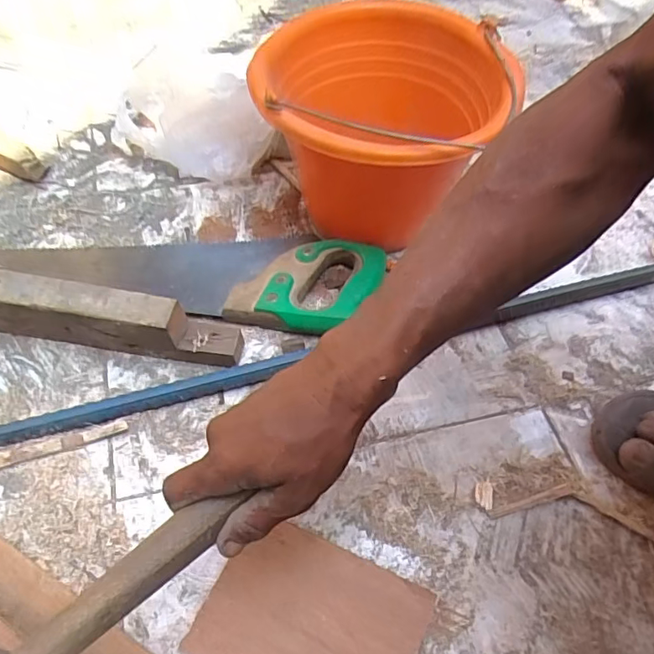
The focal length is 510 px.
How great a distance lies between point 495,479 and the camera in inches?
17.02

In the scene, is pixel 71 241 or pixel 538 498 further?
pixel 71 241

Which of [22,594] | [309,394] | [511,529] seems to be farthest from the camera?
[511,529]

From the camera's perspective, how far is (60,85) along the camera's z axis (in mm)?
783

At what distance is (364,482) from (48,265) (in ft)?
1.35

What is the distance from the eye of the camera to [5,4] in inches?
36.41

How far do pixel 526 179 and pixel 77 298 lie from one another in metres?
0.38

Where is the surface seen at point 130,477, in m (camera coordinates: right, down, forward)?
(-0.171, 0.135, 0.427)

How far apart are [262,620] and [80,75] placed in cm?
80.2

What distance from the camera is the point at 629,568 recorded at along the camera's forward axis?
38.9cm

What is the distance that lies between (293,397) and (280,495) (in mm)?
57

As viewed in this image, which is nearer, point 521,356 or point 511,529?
point 511,529

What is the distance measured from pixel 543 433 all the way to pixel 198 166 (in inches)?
19.39

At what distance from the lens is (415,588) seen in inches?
14.49

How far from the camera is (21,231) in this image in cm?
60.8

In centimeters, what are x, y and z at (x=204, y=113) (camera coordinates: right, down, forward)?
(-13.4, -22.3, 60.4)

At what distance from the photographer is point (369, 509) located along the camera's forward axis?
0.41 meters

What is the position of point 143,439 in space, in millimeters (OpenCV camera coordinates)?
(-165, 106, 448)

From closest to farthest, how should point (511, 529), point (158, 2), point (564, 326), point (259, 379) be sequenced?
point (511, 529), point (259, 379), point (564, 326), point (158, 2)

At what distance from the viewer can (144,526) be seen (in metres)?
0.40

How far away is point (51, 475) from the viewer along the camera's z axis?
423 mm

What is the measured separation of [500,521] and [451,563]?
0.06 metres

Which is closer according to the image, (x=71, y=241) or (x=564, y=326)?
(x=564, y=326)
